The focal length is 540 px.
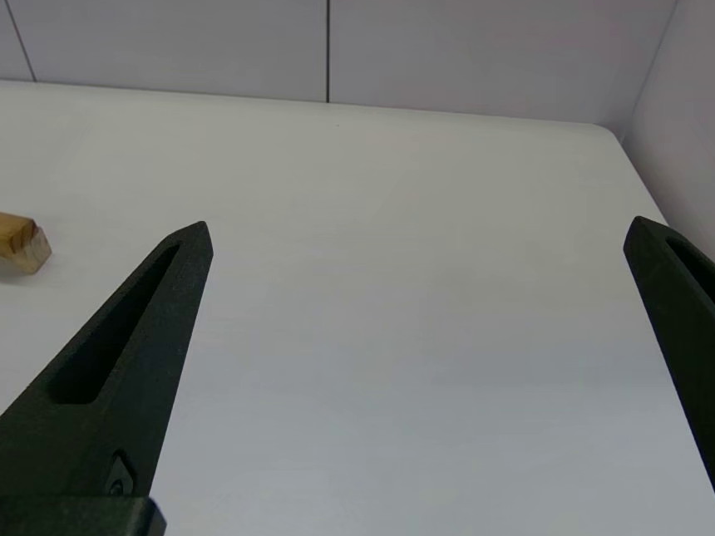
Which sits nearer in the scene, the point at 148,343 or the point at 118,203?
the point at 148,343

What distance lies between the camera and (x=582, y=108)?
0.683 meters

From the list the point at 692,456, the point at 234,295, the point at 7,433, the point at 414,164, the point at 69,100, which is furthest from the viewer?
the point at 69,100

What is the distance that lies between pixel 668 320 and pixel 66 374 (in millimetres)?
110

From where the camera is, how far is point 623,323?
0.425 metres

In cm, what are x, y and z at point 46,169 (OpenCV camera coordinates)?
(-33.0, -10.4, 56.9)

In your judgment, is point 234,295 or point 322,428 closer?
point 322,428

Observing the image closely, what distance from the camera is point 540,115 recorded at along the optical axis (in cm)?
69.5

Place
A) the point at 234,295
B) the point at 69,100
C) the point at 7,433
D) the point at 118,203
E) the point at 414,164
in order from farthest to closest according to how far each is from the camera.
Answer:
the point at 69,100, the point at 414,164, the point at 118,203, the point at 234,295, the point at 7,433

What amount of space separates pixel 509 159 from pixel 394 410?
38.2 centimetres

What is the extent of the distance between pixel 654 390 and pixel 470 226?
217mm

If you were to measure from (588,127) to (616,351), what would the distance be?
0.403 meters

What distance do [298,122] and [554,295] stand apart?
0.384m

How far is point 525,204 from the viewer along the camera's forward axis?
1.808ft

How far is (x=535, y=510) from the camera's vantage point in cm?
30.6

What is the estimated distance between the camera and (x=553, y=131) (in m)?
0.686

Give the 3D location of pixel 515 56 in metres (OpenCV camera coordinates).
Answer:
(0.190, -0.254, 0.637)

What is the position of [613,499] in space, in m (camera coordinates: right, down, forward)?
(0.151, 0.136, 0.312)

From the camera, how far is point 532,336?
0.410 meters

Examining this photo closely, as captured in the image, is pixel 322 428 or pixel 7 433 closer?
pixel 7 433

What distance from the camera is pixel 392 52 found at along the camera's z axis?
2.112 ft

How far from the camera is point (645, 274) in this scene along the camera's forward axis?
0.383ft

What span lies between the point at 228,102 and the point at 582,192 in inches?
17.83
